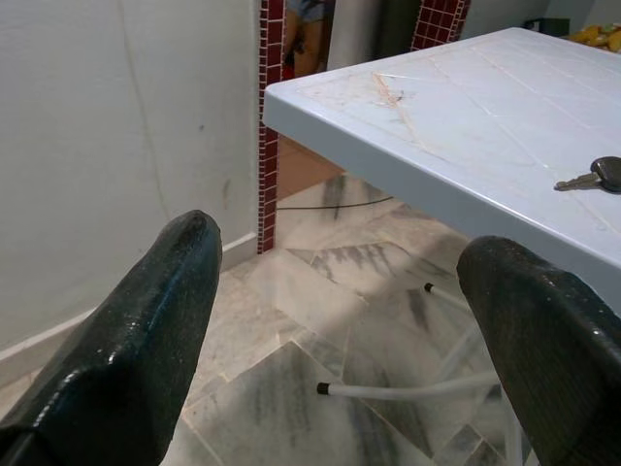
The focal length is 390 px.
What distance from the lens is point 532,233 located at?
28.5cm

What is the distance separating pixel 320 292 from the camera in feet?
3.785

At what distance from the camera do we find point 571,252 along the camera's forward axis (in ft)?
0.885

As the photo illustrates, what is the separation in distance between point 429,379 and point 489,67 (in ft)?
2.349

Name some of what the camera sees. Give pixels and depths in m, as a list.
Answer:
- key (595, 176): 0.331 m
- table (466, 125): 0.407 m

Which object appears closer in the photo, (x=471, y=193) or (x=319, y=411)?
(x=471, y=193)

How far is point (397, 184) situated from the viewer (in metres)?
0.358

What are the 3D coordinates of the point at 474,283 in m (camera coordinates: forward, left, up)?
(0.096, -0.041, -0.014)

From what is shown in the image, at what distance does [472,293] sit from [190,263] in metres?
0.068

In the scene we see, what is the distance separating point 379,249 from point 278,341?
19.43 inches

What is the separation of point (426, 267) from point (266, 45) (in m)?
0.818

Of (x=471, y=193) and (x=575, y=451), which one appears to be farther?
(x=471, y=193)

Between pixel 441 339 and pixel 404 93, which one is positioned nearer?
pixel 404 93

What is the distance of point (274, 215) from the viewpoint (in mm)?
1204

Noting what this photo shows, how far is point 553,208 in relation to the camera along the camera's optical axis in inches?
11.45

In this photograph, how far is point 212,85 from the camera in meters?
0.881

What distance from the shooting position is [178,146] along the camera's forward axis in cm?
89.4

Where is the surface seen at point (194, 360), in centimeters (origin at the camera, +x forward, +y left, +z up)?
(8.3, 2.4, -2.8)
